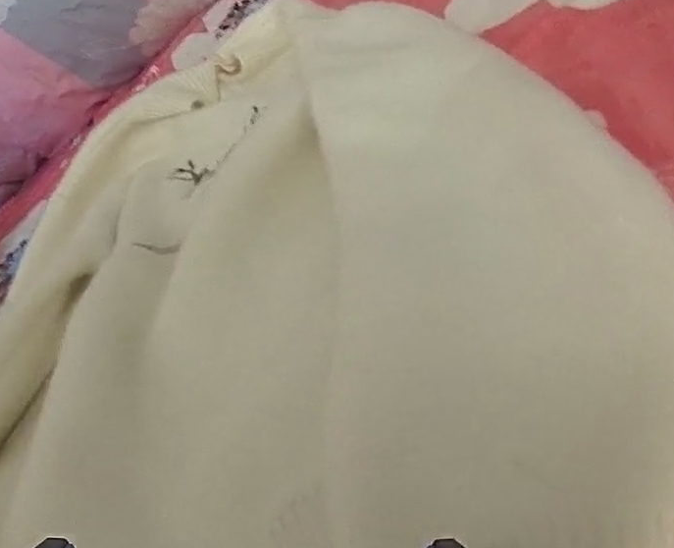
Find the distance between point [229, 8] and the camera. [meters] 0.932 m
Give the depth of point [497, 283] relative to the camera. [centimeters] 23.7 cm
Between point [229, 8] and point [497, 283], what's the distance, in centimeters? 80.3 cm
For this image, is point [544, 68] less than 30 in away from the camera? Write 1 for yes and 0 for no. 1
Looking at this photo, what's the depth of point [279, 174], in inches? 15.7 in
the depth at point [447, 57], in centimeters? 37.4 cm
